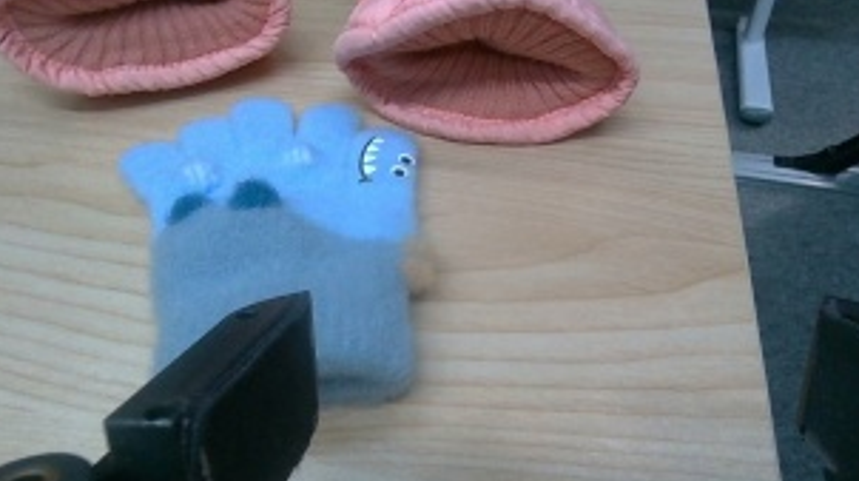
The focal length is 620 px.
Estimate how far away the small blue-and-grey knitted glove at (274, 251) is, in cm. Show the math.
Actual size ~ 6.7 cm
Endpoints: (152, 251), (408, 251)
Size in the image = 408 - 152 = 256 px
Distance from the camera = focal length * actual size / size in the image = 620 * 6.7 / 256 = 16.2 cm
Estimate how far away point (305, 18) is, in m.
0.284
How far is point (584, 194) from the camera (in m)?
0.195
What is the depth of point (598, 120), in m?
0.210
